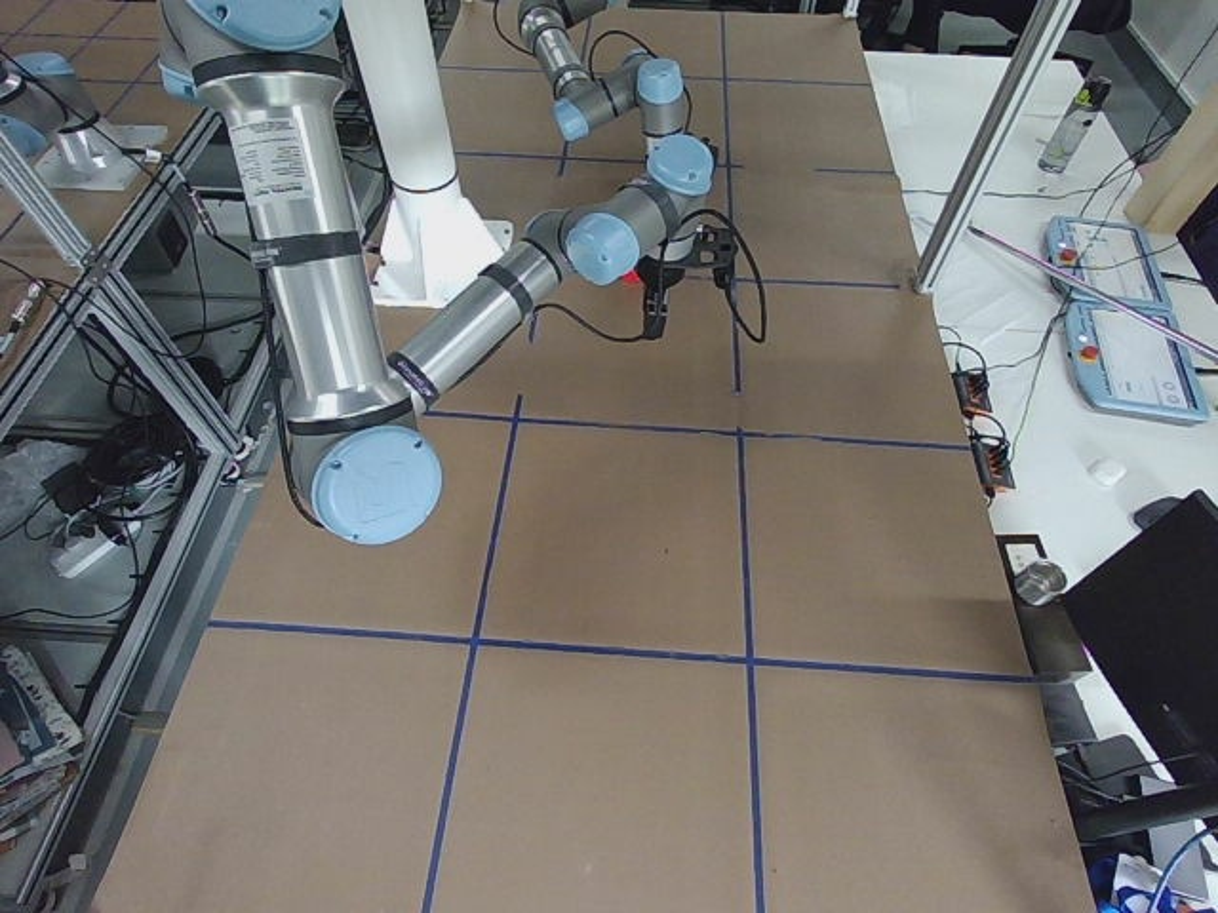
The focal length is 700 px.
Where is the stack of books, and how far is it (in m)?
(40, 746), 1.533 m
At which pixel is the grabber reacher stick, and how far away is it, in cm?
(1140, 316), 150.1 cm
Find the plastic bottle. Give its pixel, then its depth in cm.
(1062, 149), 181.2 cm
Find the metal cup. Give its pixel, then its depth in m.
(1038, 584), 1.086 m
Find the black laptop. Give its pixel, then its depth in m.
(1148, 621), 0.859 m
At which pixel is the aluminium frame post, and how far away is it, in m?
(1011, 115), 1.115 m
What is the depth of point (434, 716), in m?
0.966
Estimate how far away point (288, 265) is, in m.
0.597
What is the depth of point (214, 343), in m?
2.300
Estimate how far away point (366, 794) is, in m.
0.910
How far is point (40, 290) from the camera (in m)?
1.461
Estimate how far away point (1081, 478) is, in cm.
131.0
